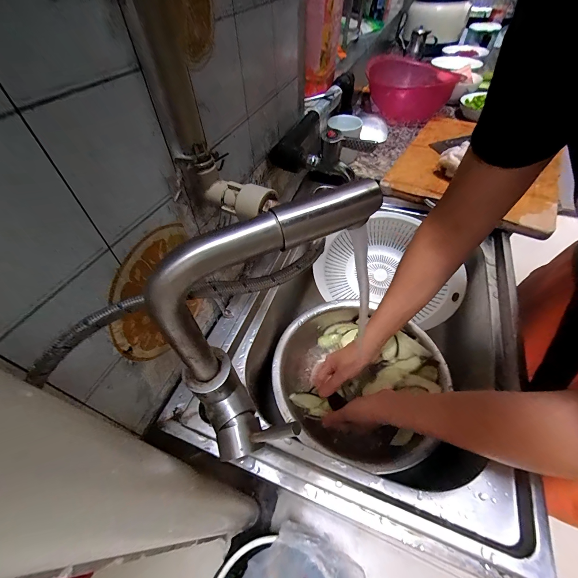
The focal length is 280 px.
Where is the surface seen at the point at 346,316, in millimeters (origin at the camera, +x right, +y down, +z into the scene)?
(114, 56, 551)

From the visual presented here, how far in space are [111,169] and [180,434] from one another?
277mm

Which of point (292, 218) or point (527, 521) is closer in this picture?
point (292, 218)

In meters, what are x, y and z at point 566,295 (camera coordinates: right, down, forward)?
(0.366, 0.008, 0.366)

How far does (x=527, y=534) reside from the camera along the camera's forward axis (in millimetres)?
254

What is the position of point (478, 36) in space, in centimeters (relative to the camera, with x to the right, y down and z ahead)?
(79.3, -105.4, 116.1)

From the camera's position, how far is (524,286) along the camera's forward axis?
418mm

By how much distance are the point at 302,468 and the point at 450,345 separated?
13.57 inches

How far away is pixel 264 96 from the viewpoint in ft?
1.18

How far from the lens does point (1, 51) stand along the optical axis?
0.17 m

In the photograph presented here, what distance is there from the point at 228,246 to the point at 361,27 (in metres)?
1.07

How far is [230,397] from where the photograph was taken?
0.887 feet

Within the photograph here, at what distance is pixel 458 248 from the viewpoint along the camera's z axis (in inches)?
13.67

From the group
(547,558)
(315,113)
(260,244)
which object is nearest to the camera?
(260,244)

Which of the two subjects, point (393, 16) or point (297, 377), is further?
point (393, 16)

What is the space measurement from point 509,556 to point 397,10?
170.1cm

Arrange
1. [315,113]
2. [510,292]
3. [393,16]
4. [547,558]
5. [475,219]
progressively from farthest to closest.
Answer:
[393,16] > [315,113] > [510,292] > [475,219] > [547,558]

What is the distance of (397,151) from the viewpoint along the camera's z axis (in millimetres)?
662

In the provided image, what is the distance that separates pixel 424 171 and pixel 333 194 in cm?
50.3

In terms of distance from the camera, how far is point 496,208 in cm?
31.5

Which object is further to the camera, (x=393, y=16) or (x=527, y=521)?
(x=393, y=16)

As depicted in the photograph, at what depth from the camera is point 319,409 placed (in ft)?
1.48

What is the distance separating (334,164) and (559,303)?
13.93 inches
